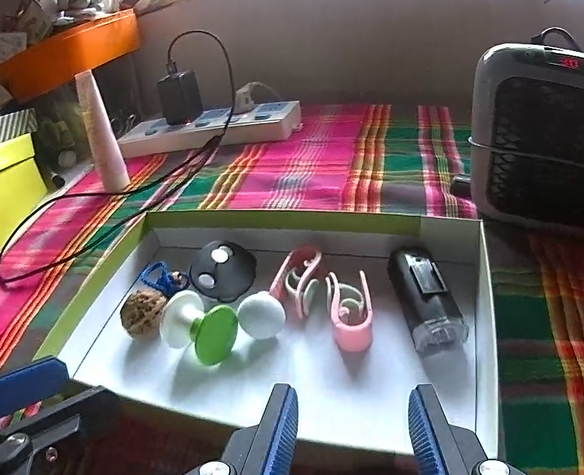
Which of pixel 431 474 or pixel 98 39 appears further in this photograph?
pixel 98 39

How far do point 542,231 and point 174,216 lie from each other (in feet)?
0.89

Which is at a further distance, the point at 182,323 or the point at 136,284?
the point at 136,284

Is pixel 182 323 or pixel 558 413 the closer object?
pixel 558 413

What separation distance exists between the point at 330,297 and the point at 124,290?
15.5 centimetres

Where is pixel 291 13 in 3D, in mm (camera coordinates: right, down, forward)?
(-12, -348, 542)

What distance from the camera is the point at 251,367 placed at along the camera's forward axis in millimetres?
203

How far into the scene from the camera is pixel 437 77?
20.74 inches

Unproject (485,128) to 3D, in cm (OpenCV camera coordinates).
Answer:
(12.3, -7.6, 23.1)

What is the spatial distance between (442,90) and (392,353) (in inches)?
18.73

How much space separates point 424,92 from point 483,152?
35.3 centimetres

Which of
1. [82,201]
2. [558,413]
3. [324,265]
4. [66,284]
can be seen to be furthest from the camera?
[82,201]

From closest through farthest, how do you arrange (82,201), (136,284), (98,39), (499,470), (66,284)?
1. (499,470)
2. (136,284)
3. (66,284)
4. (82,201)
5. (98,39)

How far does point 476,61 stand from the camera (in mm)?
492

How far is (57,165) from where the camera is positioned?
0.57 meters

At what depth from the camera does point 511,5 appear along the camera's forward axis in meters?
0.43

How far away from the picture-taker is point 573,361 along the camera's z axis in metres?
0.16

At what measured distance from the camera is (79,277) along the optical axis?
0.31 meters

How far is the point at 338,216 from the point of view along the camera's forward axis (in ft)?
0.80

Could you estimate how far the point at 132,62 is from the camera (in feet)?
2.06

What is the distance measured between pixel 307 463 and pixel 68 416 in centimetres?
10.0

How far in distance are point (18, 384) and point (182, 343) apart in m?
0.10

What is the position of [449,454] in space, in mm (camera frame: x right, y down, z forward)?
(34, 48, 73)
